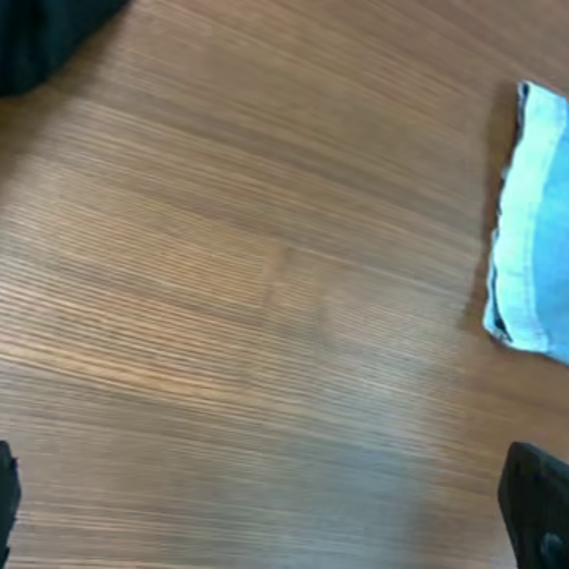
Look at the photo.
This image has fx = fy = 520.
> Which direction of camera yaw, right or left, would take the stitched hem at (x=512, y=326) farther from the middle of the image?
left
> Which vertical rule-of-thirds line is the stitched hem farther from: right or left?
left
